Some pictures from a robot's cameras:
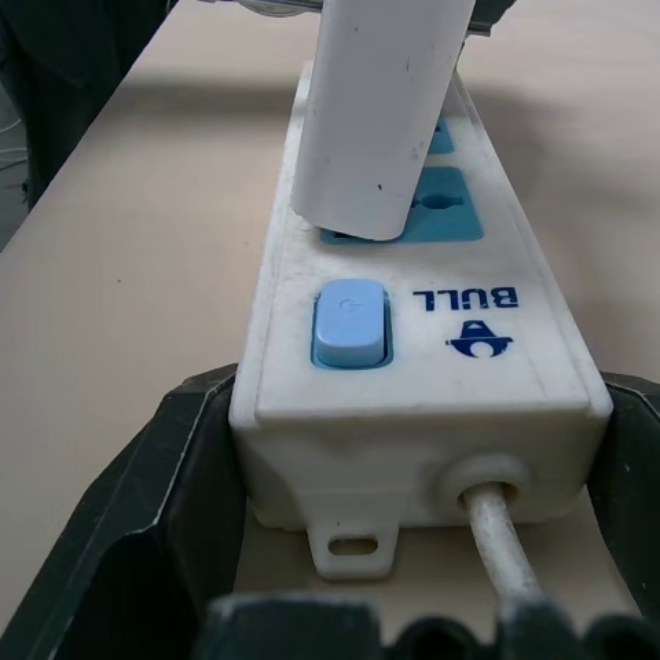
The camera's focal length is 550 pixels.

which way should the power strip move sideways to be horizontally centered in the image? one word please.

left

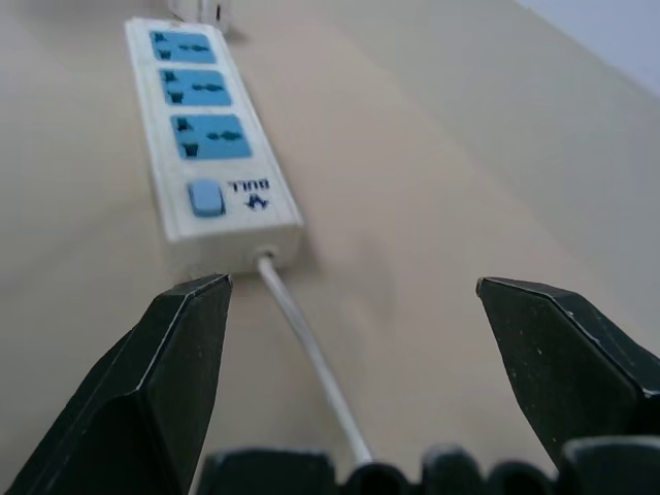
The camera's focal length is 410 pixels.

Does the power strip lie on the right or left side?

left

